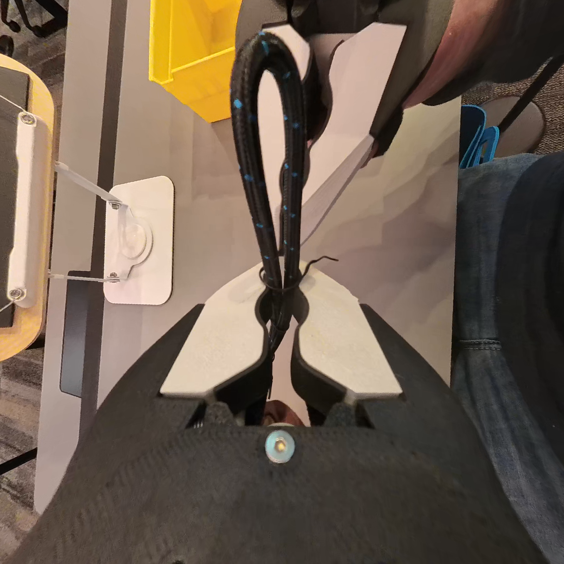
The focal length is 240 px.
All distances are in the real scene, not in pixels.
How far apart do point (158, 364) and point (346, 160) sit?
4.13 inches

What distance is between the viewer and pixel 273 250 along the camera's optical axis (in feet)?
0.280

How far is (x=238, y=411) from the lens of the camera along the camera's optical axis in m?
0.072

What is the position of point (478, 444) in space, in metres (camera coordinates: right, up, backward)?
(0.044, -0.036, -0.053)

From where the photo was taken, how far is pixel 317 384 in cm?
6.7

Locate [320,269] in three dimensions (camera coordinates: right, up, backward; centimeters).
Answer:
(5.2, 1.6, -31.9)

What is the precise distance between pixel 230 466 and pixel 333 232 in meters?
0.298

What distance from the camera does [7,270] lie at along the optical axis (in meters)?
0.255

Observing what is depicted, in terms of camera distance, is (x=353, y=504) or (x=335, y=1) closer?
(x=353, y=504)

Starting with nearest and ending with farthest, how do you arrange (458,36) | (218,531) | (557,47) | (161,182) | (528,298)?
(218,531) → (458,36) → (557,47) → (528,298) → (161,182)

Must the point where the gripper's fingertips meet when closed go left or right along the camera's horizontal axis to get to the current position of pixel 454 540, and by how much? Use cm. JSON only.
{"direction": "right", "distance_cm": 2.7}

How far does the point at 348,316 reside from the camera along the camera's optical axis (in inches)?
3.43

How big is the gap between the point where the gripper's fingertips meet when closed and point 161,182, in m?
0.386

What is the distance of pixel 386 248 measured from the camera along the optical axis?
0.956 ft

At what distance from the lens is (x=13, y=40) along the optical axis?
78.07 inches

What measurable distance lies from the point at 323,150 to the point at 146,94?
0.525m

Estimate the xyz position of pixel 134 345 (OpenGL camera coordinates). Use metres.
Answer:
(-0.269, -0.116, -0.431)

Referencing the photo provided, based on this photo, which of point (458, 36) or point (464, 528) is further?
point (458, 36)

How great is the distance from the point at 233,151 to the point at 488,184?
35.4cm

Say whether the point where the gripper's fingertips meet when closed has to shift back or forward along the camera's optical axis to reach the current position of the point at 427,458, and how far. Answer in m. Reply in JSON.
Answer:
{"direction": "back", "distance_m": 0.093}

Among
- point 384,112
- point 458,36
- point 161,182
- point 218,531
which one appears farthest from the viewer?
point 161,182

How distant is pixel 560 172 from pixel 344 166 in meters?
0.329

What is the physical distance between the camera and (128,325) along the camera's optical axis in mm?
439

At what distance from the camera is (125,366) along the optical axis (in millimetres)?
438

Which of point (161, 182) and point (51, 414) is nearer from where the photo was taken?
point (161, 182)

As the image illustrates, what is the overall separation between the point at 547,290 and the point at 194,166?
0.485m

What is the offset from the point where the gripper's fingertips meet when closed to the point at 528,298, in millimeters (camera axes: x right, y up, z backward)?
(253, -27, -101)
